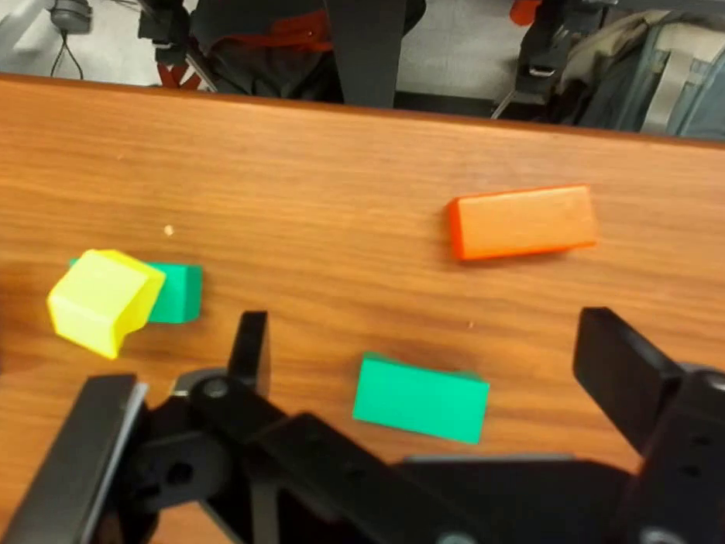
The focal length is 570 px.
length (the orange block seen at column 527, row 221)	0.069 m
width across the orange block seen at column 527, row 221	0.031 m
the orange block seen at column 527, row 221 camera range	0.284 m
